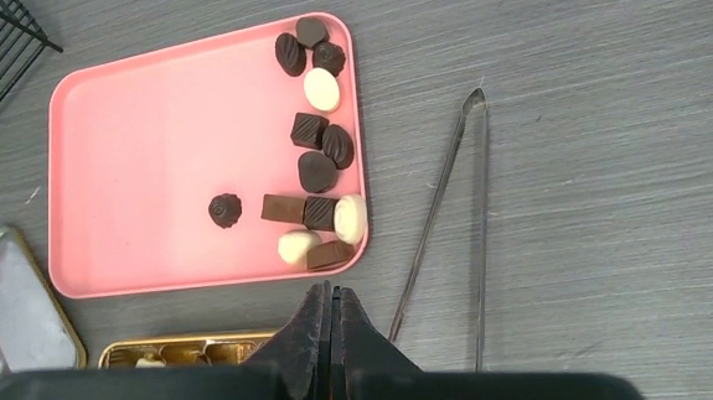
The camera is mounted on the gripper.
If a hand at the photo's centre retreats from the pink tray @ 163,131, does it go right or left? Answer: right
Suppose you trimmed away the right half of the picture. Would most of the pink tray @ 163,131 remain? Answer: yes
